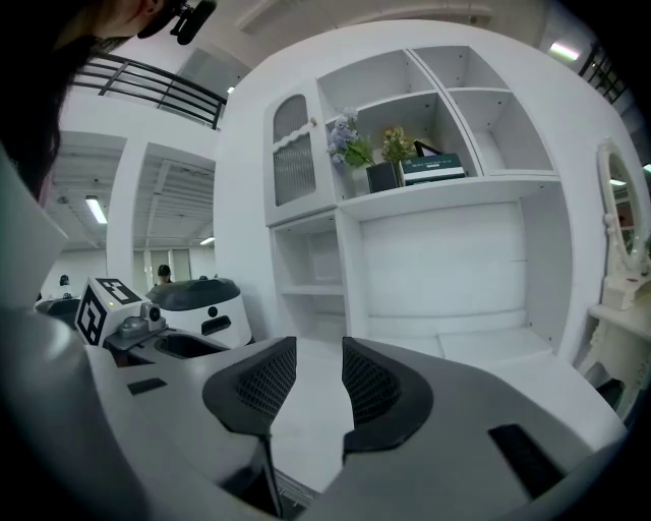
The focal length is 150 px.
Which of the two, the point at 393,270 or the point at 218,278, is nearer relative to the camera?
the point at 393,270

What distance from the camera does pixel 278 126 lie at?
0.53 metres

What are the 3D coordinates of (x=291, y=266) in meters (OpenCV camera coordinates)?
(-0.136, 0.027, 0.641)

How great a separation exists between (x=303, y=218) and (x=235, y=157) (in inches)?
50.39

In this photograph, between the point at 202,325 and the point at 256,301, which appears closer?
the point at 202,325

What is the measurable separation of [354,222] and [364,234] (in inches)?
4.18

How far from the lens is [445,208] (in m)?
0.48

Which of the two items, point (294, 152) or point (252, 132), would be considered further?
point (252, 132)

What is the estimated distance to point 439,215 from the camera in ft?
1.64

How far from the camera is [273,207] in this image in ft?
1.80

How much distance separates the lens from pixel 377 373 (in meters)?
0.07

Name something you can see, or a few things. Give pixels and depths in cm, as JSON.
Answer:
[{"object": "pack", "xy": [433, 168], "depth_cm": 30.6}]

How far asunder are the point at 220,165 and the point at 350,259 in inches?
69.76

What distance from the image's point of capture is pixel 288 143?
50.5 cm

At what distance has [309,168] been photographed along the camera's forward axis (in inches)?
18.39

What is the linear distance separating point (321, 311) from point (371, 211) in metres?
0.54

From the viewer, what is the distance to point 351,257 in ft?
1.61

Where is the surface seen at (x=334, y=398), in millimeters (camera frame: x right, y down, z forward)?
(28, 365, 324)
